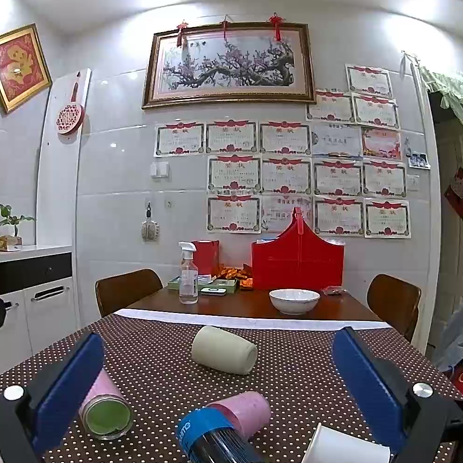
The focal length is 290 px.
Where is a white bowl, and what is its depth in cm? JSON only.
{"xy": [294, 301], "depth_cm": 85.2}
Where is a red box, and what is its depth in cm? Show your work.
Position in the image: (298, 262)
Edges: (251, 248), (344, 249)
Size in the image = √((344 − 251)² + (249 − 248)²) = 93 px
Real size ≈ 42.4 cm
Distance from the camera = focal length × real size ÷ size in the image = 290 × 42.4 ÷ 93 = 132.2 cm
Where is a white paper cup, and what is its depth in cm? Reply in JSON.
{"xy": [340, 458], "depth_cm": 20.6}
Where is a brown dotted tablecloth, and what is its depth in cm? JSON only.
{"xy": [161, 381], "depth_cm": 46.6}
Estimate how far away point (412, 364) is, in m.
0.466
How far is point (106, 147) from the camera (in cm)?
157.2
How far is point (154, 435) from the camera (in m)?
0.316
